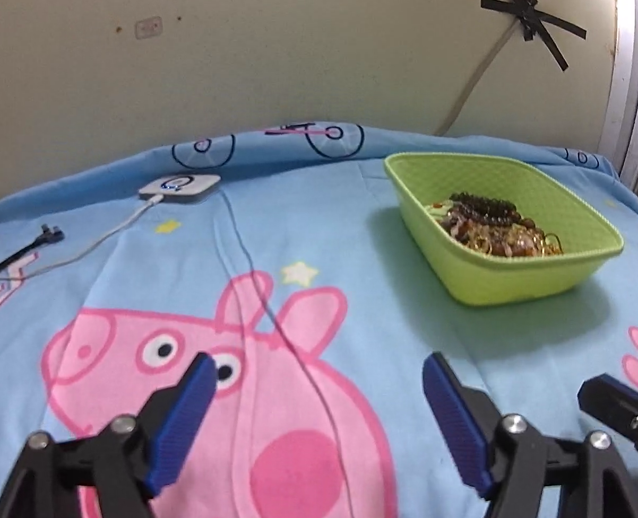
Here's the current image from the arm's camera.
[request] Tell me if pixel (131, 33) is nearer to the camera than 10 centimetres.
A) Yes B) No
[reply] B)
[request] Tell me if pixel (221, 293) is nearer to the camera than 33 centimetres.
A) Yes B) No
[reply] A)
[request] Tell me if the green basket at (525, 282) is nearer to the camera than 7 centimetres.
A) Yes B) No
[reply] B)
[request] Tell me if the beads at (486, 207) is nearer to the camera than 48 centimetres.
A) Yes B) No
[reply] A)
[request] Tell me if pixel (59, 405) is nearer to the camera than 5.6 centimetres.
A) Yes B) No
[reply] B)
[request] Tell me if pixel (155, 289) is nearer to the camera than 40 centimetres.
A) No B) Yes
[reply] B)
